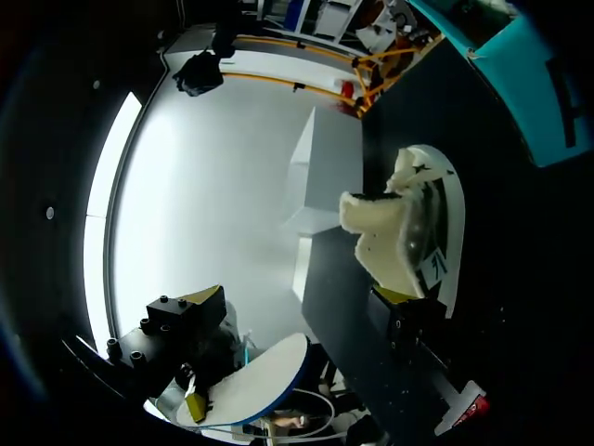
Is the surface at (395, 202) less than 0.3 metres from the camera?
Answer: yes
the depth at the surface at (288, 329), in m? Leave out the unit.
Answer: 1.62
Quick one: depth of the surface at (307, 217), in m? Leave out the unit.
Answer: 0.52
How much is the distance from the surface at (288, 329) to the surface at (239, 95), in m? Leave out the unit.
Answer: 2.35
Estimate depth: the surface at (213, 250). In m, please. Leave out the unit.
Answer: 1.55
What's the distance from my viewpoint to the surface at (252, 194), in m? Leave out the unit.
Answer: 1.64
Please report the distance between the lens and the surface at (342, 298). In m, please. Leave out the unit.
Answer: 0.46
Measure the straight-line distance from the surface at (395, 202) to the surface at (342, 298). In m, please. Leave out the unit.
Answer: 0.35
